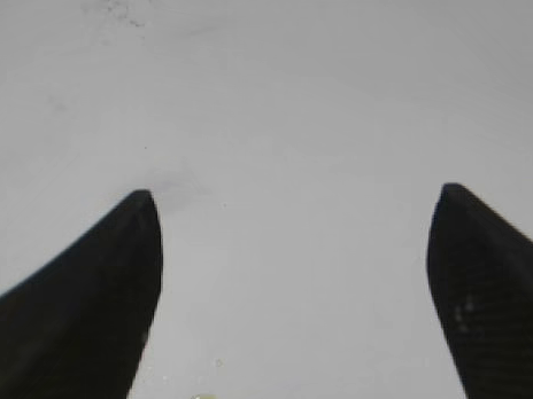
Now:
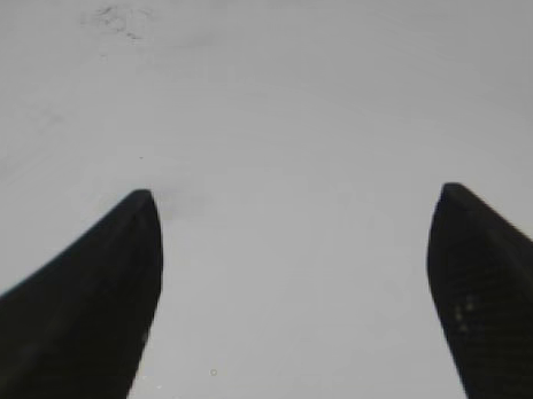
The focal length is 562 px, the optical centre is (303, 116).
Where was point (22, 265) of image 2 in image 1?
[27, 255]
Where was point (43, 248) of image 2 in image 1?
[47, 238]
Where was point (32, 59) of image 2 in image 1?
[34, 46]
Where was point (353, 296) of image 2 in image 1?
[356, 287]
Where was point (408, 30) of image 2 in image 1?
[413, 18]
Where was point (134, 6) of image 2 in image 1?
out of view
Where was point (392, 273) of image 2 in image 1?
[395, 265]
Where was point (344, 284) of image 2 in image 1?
[347, 276]
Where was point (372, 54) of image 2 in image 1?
[377, 43]
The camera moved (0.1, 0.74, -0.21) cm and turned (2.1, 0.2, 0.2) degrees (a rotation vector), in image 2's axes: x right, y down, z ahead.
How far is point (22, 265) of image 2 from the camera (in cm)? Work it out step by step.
Match in image 1: (27, 255)
Lens distortion: small
With the camera's turn undone = (27, 255) rotated by (-2.1, -0.2, -0.2) degrees = (22, 278)
Parallax in y = 278 − 265 = 13 px
Pixels from centre = 278 − 116 = 162 px
Depth = (focal length × move down − pixels from centre × move ahead) / parallax = (562 × 0.74 − 162 × (-0.21)) / 13 = (415.88 − (-34.02)) / 13 = 449.9 / 13 = 34.6 cm
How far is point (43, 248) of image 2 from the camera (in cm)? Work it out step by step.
Match in image 1: (47, 238)
Lens distortion: small
With the camera's turn undone = (47, 238) rotated by (-2.1, -0.2, -0.2) degrees = (43, 261)
Parallax in y = 261 − 248 = 13 px
Pixels from centre = 261 − 116 = 145 px
Depth = (focal length × move down − pixels from centre × move ahead) / parallax = (562 × 0.74 − 145 × (-0.21)) / 13 = (415.88 − (-30.45)) / 13 = 446.33 / 13 = 34.3 cm
